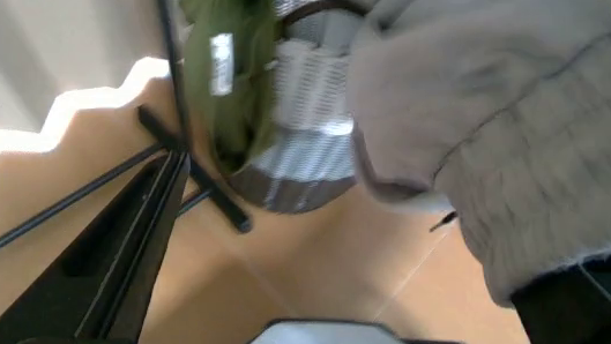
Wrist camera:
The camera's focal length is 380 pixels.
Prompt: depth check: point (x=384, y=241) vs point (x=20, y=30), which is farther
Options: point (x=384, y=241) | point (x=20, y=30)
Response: point (x=384, y=241)

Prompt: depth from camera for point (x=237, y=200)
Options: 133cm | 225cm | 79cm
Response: 79cm

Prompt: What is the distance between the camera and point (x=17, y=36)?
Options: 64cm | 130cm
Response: 64cm

